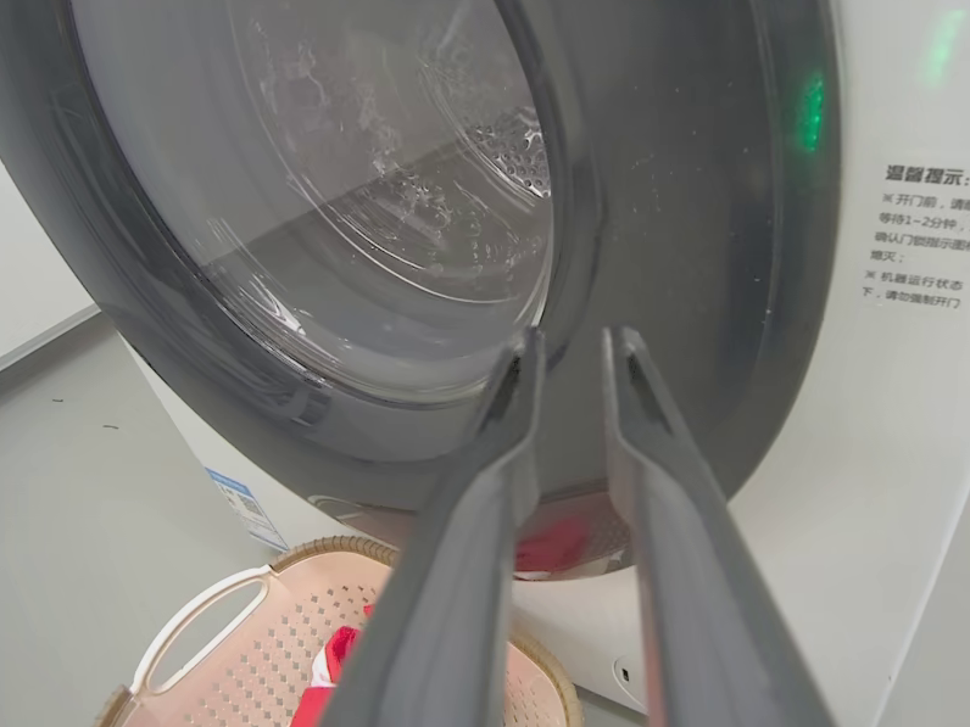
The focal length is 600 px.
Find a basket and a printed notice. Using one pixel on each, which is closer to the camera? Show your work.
Basket: at (234, 691), depth ≈ 40.4 cm
Printed notice: at (926, 246), depth ≈ 15.9 cm
Depths: 15.9 < 40.4
Answer: printed notice
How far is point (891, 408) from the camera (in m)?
0.190
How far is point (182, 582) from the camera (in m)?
0.588
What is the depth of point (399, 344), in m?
0.338
